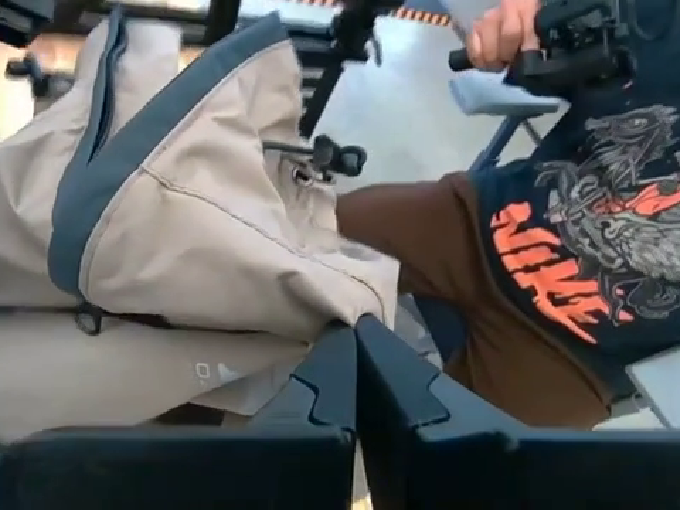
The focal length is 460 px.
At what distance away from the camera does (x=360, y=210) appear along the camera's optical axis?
93.1cm

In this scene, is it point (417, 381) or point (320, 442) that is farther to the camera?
point (417, 381)

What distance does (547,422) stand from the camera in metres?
0.76

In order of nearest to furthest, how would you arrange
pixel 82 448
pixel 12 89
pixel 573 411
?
1. pixel 82 448
2. pixel 12 89
3. pixel 573 411

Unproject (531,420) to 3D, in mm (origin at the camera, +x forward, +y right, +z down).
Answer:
(764, 311, 269)

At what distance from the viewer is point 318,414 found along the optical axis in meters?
0.06

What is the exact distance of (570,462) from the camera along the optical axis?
3.6cm

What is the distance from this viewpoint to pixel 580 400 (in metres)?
0.77

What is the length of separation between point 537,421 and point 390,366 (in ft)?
2.60

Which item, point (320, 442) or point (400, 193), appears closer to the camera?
point (320, 442)

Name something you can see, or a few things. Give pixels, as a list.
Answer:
- khaki cloth (325, 319)
- seated person (587, 213)

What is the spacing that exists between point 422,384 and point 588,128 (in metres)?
0.75

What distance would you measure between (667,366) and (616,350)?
7.1cm

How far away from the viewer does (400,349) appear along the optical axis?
0.09 m

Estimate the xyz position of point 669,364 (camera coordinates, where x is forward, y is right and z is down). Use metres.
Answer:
(0.728, 0.499, 0.167)

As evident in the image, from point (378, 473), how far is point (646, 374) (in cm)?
77.0

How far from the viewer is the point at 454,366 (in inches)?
33.28

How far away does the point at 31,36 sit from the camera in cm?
30.1
